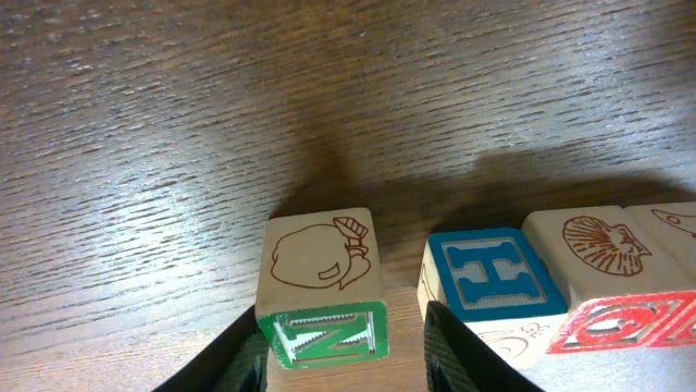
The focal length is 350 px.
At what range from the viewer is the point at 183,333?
0.14 m

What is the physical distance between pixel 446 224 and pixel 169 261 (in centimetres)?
8.6

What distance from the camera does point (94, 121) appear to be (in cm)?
7.7

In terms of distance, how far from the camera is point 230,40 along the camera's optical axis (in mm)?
68

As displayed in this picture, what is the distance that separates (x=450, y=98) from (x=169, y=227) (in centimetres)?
8.2

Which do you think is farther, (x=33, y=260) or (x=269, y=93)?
(x=33, y=260)

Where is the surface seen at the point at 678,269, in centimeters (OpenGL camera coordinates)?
(8.3, -1.8, -8.8)

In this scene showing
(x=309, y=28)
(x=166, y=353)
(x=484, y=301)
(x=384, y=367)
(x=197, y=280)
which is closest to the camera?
(x=309, y=28)

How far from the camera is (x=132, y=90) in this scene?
74 mm

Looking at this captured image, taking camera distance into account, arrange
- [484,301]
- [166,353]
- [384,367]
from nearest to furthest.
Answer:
[484,301]
[166,353]
[384,367]

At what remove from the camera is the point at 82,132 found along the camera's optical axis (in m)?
0.08

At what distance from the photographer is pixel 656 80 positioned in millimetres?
80

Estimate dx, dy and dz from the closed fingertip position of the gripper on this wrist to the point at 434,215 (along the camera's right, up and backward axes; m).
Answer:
(0.026, 0.028, -0.009)

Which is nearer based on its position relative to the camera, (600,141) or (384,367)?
(600,141)

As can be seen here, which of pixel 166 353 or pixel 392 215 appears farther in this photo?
pixel 166 353

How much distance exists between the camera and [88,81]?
0.234ft

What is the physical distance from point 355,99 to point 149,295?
0.322ft

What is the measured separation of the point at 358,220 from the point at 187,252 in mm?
54

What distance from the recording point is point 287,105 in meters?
0.08

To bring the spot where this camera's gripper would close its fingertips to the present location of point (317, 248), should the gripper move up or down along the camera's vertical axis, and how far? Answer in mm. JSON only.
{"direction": "up", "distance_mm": 21}

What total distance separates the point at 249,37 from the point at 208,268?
74 millimetres

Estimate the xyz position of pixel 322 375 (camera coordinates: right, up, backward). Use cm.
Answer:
(-1.3, -8.7, -17.1)

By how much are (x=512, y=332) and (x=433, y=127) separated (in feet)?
0.18

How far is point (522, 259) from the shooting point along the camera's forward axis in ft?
0.32

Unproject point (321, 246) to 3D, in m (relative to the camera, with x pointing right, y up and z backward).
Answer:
(-0.007, -0.013, -0.090)

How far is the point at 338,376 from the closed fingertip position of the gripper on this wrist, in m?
0.10

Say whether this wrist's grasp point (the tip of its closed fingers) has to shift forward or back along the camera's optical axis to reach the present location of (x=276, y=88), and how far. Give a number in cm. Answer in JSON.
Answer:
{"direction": "back", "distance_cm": 2.0}
